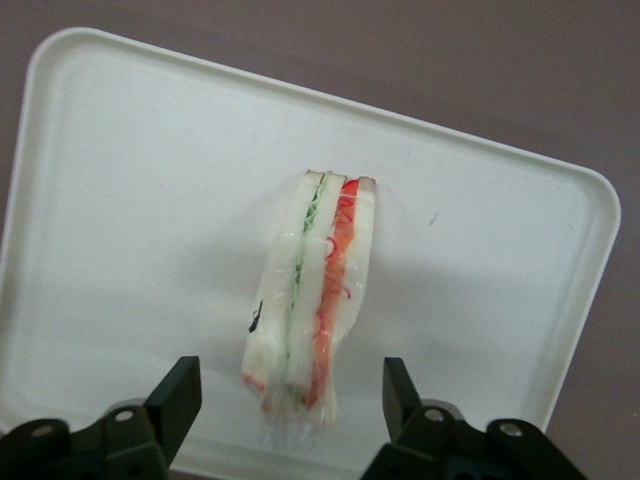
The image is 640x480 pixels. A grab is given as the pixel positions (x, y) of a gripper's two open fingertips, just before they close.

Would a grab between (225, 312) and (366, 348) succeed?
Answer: Yes

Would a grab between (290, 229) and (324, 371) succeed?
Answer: No

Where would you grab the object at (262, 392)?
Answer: [[242, 277], [376, 309]]

